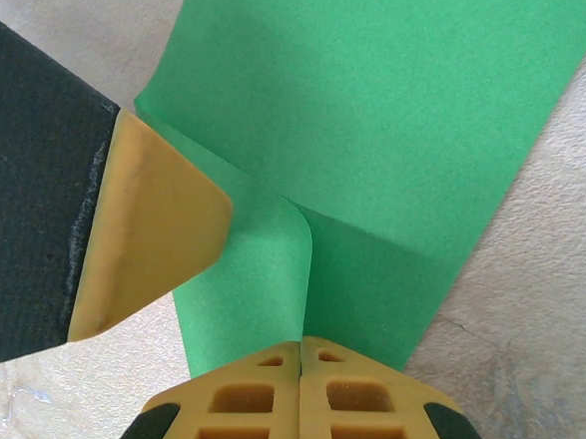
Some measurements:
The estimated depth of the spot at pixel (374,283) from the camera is 8.8 centimetres.
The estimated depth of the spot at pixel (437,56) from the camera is 8.3 centimetres.
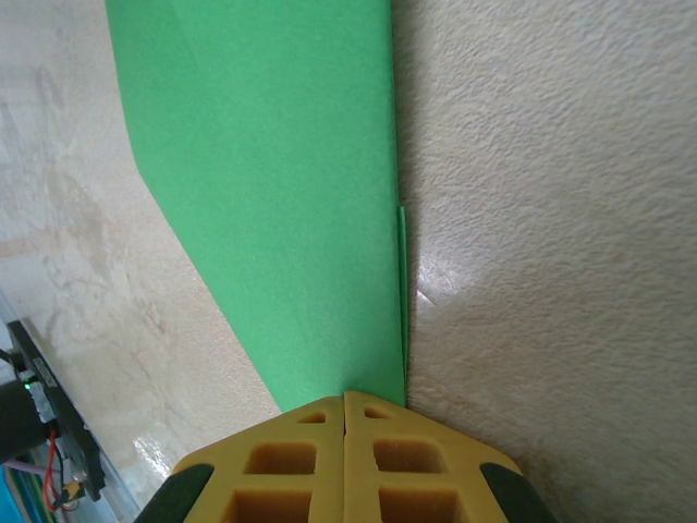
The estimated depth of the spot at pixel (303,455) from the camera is 7.3 centimetres.
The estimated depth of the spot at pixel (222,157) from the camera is 9.7 centimetres.
